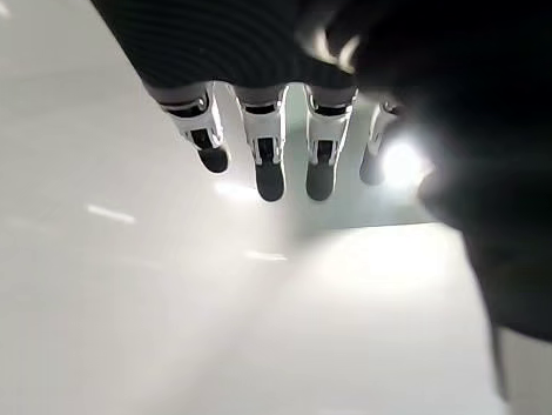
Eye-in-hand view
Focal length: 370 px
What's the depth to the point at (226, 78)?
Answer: around 2.7 in
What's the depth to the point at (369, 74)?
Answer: around 1.9 in
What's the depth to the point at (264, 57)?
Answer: around 2.5 in
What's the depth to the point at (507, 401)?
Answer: around 2.5 in
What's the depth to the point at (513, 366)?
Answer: around 2.4 in
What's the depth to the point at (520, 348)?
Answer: around 2.3 in
